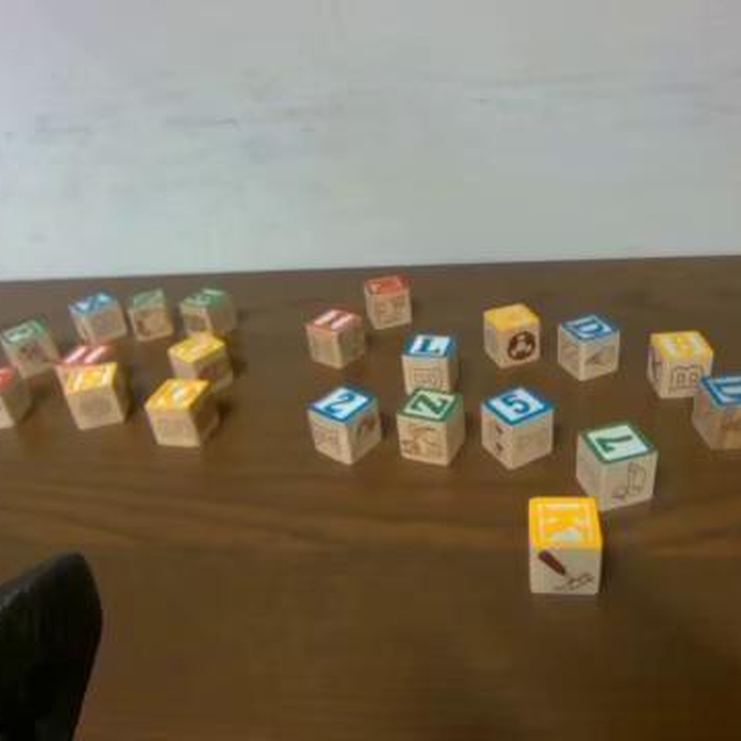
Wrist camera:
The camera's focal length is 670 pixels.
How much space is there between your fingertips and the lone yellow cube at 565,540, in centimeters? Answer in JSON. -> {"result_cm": 20.2}
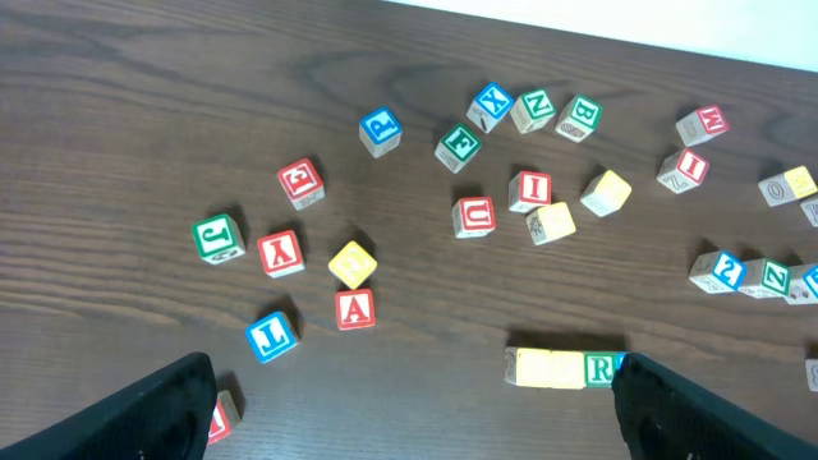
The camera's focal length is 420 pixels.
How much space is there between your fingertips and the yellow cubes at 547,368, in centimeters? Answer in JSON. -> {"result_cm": 28.9}
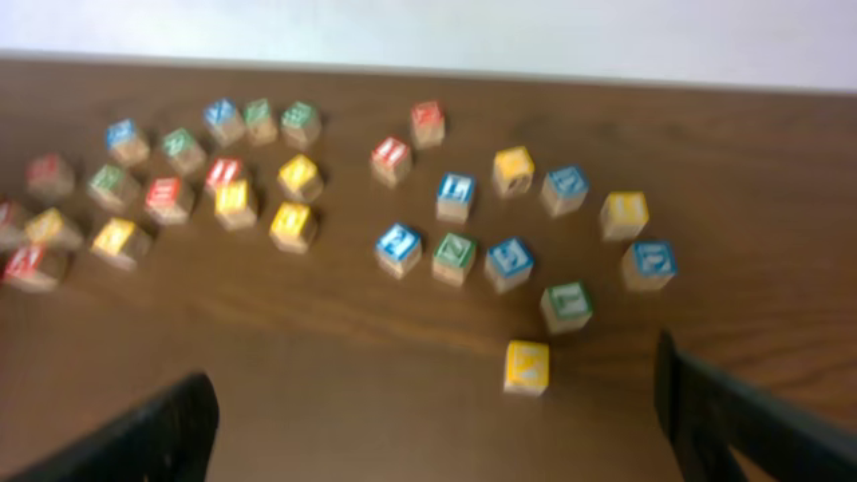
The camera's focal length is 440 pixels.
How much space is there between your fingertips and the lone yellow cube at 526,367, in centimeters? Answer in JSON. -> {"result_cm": 25.0}
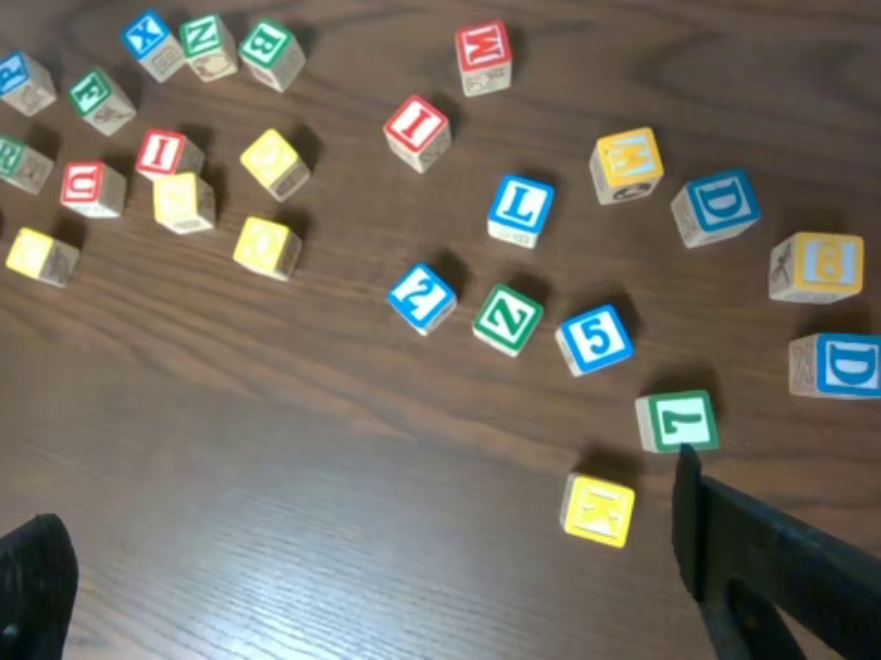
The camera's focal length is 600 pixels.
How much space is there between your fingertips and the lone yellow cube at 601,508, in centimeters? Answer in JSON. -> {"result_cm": 25.6}
